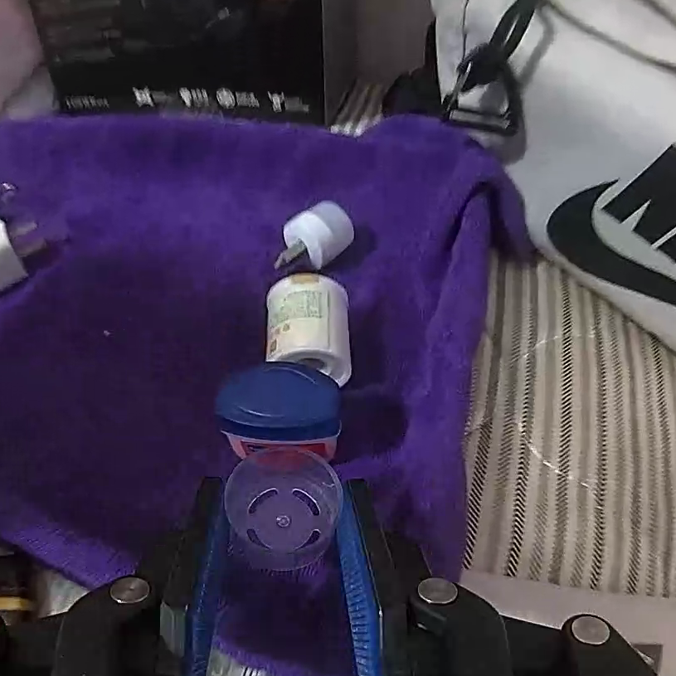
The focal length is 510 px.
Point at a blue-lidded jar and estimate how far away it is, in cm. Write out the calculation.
Location: (278, 414)
Endpoints: (215, 408), (340, 412)
Span in pixels = √((340 - 215)² + (412 - 408)²) = 125 px
Physical span ≈ 3.5 cm
Distance = focal length · physical span / span in pixels = 510 · 3.5 / 125 = 14.3 cm
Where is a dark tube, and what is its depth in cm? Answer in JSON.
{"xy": [4, 584], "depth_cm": 13.9}
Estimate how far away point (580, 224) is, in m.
0.175
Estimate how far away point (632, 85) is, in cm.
12.8
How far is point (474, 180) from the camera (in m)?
0.184
